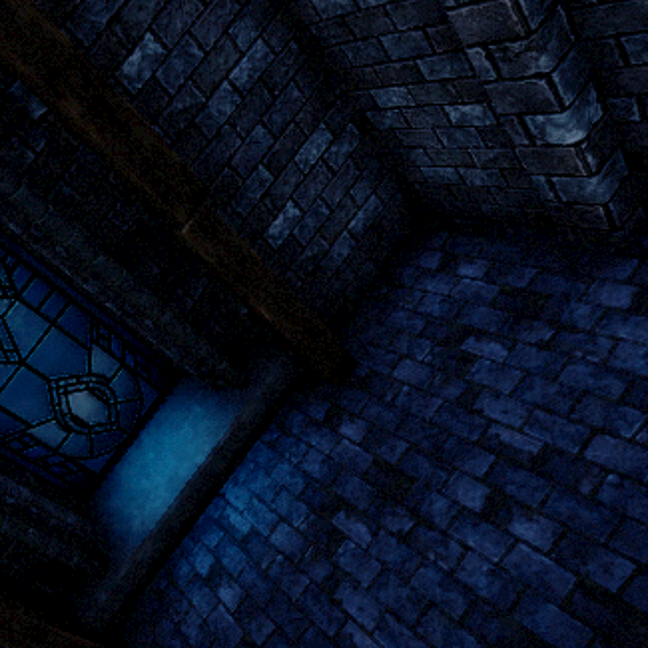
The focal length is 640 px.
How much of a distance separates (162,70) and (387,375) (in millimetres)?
2606

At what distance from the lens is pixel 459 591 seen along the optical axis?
359cm

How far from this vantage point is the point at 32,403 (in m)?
4.37

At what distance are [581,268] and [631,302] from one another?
45cm

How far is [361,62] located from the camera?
179 inches

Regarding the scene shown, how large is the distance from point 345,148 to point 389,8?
1.22 meters

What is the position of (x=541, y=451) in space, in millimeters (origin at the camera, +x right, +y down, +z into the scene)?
(1209, 753, 3871)

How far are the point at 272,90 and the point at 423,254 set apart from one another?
1808mm

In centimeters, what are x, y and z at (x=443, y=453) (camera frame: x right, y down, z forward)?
(73, 85, 420)

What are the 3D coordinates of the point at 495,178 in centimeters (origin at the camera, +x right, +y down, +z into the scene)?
(112, -97, 477)

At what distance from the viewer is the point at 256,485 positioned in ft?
16.1

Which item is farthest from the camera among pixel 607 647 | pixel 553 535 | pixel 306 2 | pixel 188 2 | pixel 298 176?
pixel 298 176

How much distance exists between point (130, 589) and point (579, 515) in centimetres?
298

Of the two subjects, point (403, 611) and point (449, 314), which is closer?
point (403, 611)

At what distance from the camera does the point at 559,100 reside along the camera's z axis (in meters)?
3.76

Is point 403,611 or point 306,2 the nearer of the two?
point 403,611

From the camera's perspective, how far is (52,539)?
4.02 meters

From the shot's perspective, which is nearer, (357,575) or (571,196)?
(357,575)

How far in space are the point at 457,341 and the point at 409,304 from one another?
64cm

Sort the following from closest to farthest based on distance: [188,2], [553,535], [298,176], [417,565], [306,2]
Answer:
[553,535] < [417,565] < [188,2] < [306,2] < [298,176]

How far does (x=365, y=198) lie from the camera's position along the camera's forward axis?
210 inches

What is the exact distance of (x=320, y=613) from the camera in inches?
155

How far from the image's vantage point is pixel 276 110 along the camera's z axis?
465 centimetres
